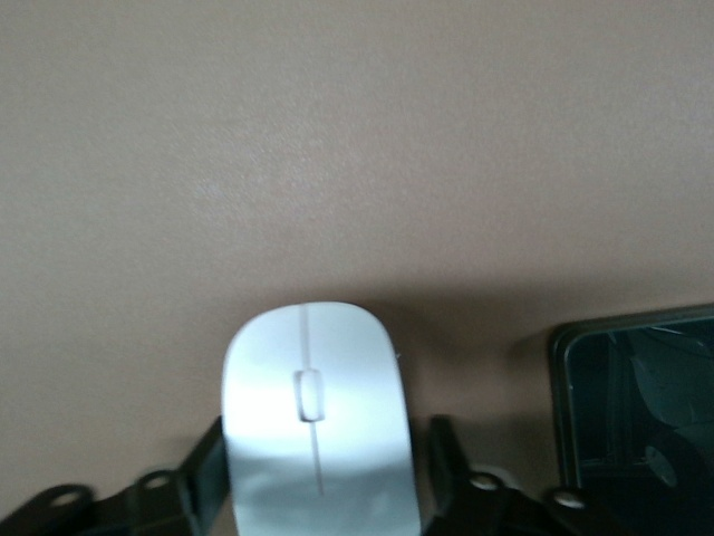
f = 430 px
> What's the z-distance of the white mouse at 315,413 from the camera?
About 13.3 cm
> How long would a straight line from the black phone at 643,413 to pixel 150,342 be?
About 17.5 cm
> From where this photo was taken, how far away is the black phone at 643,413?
About 14.8 cm
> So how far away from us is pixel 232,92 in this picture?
About 14.7 cm
